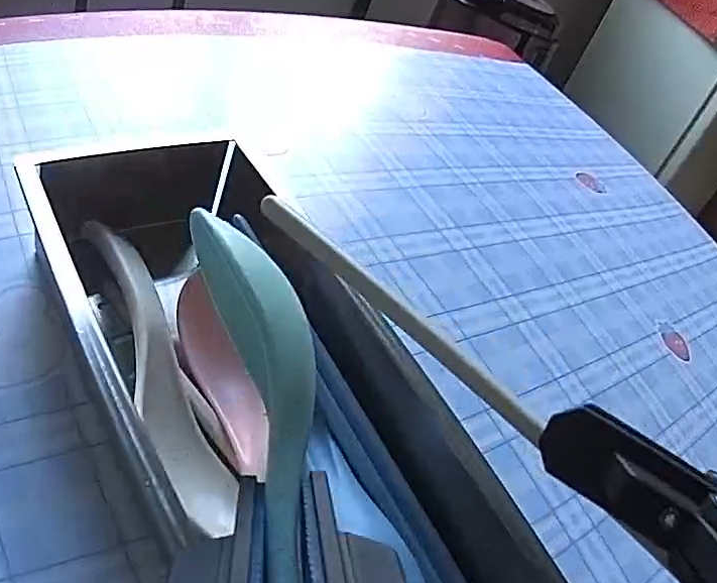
camera-to-point [444, 94] distance (millimetres): 467
point [499, 181] observed depth (millimetres): 398
farther of point [656, 424] and point [127, 373]: point [656, 424]
farther item, point [321, 242] vs point [505, 516]: point [321, 242]
point [522, 55] distance to camera (millimetres): 1217
point [522, 55] distance from point [505, 516] (millimetres): 1228
